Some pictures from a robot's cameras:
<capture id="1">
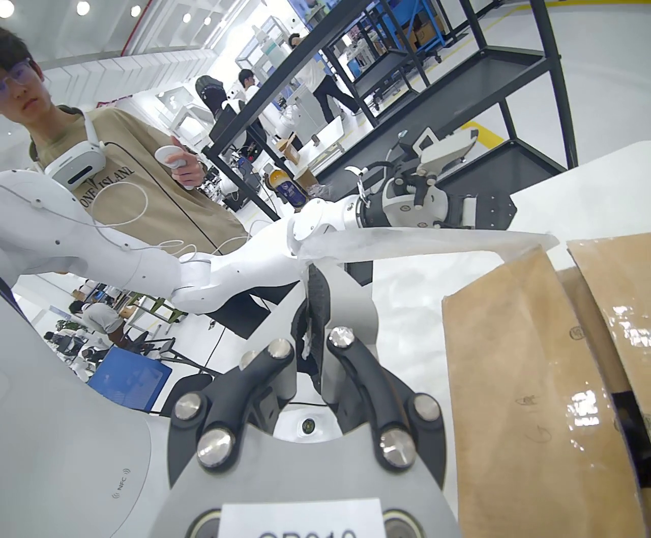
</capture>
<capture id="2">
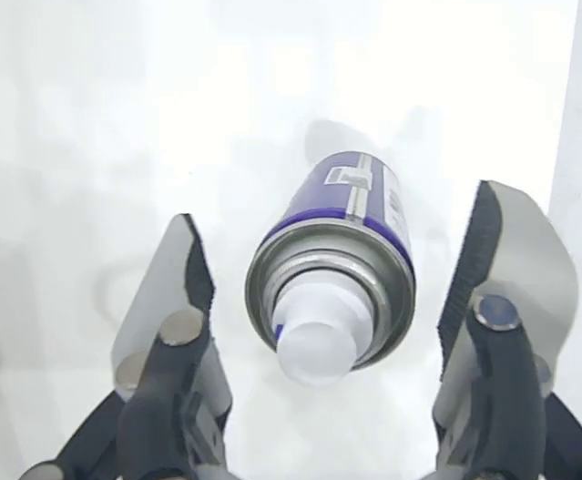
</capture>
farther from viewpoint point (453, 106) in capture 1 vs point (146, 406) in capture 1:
Point (146, 406) in capture 1
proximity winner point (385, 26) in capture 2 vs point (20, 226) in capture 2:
Point (385, 26) in capture 2
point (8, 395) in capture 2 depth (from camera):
11.4 in
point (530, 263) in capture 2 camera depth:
3.2 in
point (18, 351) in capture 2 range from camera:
10.8 in
